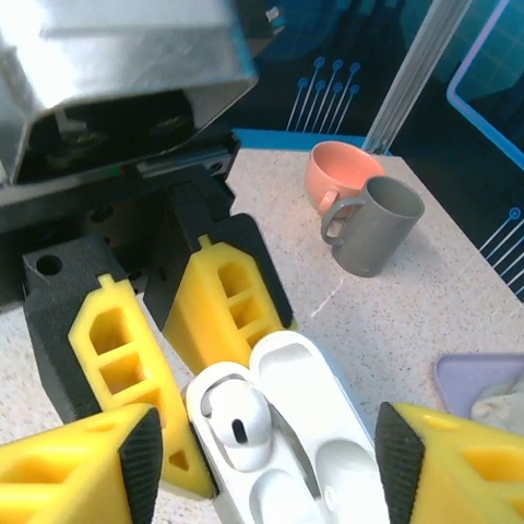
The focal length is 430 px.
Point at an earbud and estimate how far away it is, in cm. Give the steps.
Location: (240, 414)
Edge pixels: (222, 382), (264, 465)
Span in pixels = sqrt((264 - 222)**2 + (465 - 382)**2) = 93 px
Actual span ~ 2.4 cm
Distance = focal length * actual span / span in pixels = 430 * 2.4 / 93 = 11.1 cm
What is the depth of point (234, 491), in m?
0.106
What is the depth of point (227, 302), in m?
0.127
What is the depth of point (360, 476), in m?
0.106
